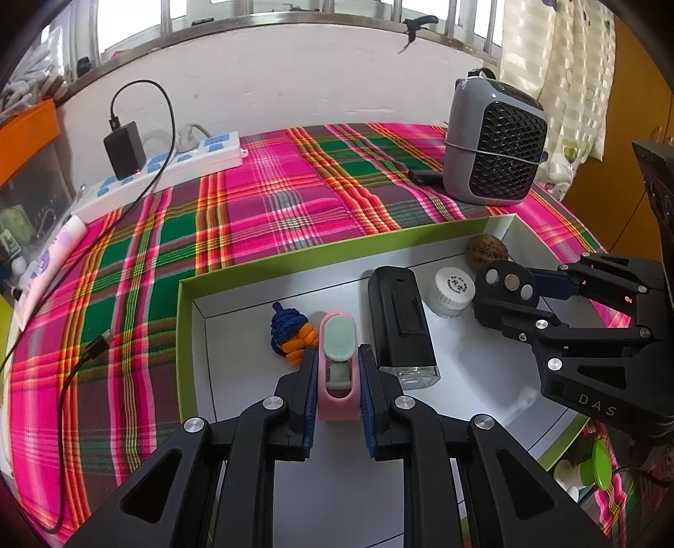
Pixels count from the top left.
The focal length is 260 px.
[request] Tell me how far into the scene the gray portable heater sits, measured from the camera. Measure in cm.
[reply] 16.9
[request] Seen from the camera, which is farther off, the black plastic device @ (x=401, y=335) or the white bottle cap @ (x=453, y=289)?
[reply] white bottle cap
